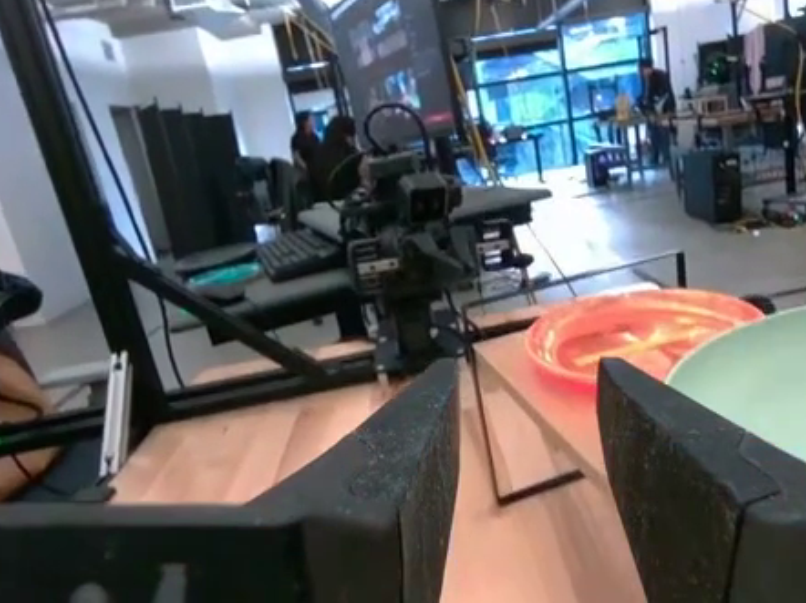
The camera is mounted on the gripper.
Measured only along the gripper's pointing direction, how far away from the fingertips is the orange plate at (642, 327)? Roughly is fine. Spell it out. Thirty-one centimetres.
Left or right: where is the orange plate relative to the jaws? Right.
